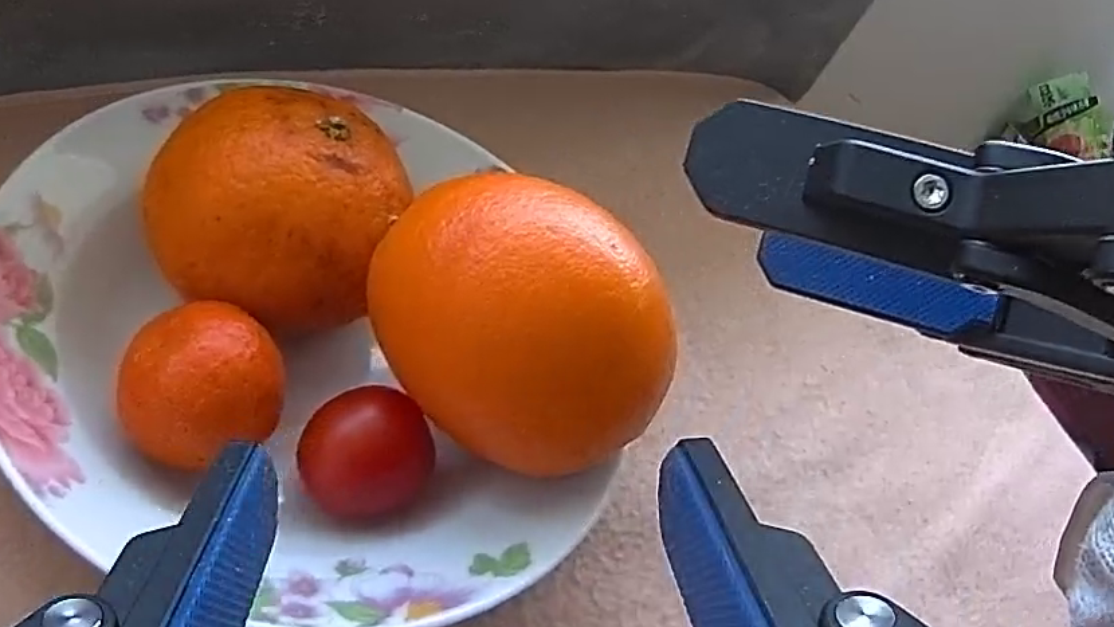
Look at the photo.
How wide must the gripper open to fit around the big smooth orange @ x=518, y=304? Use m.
0.074 metres

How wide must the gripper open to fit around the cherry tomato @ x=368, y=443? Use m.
0.032 metres

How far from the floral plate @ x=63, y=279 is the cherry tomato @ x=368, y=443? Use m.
0.093 metres

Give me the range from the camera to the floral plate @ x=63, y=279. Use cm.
20.0 centimetres

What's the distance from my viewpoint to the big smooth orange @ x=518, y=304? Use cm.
17.2 centimetres

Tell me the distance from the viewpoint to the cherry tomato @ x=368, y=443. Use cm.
18.6 centimetres

